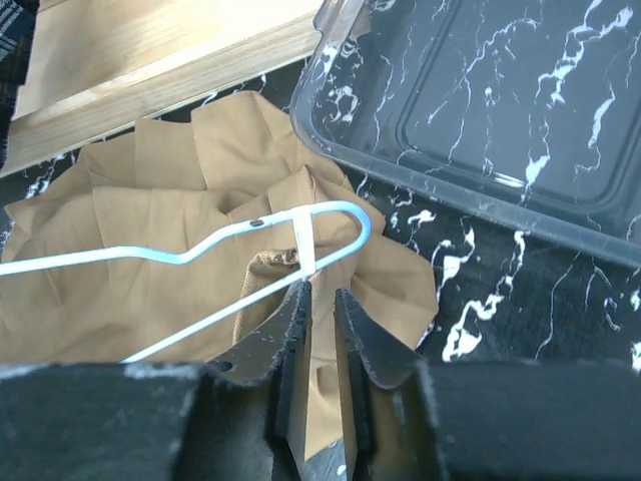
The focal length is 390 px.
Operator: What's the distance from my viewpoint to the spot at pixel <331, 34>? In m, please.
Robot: Roughly 0.294 m.
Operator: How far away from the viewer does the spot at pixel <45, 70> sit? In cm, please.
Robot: That's 48.1 cm.
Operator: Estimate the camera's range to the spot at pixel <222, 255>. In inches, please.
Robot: It's about 12.5 in away.
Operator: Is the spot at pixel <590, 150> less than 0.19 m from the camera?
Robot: no
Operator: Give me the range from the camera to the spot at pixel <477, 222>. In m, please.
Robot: Somewhere near 0.327 m.
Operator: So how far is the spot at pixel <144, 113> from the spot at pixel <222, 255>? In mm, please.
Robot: ~217 mm
